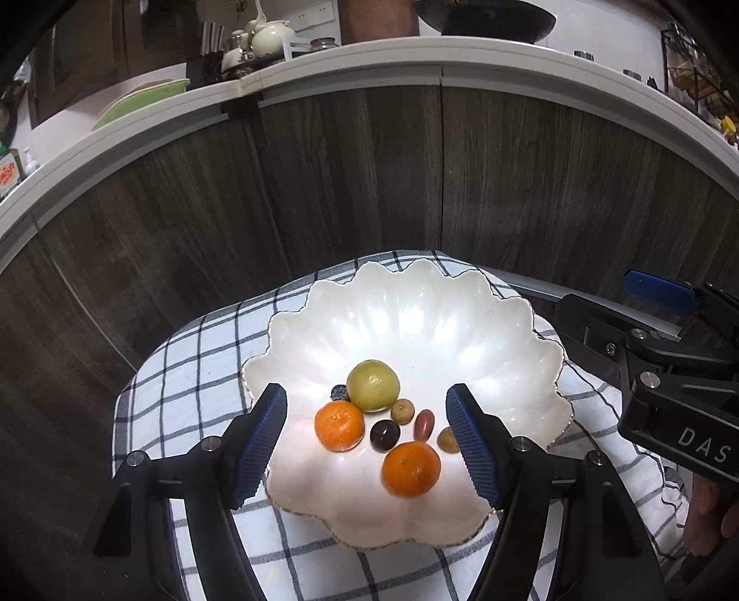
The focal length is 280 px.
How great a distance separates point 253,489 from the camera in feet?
0.24

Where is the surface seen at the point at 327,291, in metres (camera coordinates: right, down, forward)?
(-0.041, -0.026, 0.314)

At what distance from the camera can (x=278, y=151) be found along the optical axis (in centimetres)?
48.0

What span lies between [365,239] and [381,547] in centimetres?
51.4

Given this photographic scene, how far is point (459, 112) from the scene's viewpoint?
1.022ft

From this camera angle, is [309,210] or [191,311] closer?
[191,311]

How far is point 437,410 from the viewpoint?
0.26 meters

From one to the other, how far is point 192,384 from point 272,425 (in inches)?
11.11

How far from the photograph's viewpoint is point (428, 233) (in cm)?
48.3

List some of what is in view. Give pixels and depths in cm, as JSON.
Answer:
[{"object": "scalloped white bowl", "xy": [462, 315], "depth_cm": 30.3}, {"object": "checked cloth", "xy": [194, 370], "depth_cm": 32.3}]

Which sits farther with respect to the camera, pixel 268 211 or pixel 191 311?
pixel 268 211

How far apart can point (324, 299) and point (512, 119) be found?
35.6cm

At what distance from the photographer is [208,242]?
47.1 cm

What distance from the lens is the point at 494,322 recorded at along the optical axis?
0.28m

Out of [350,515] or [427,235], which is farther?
[427,235]

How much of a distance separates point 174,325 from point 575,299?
56.0cm

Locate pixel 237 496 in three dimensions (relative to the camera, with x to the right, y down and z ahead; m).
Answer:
(-0.036, 0.052, 0.063)

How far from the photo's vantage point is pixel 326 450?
9.35 inches
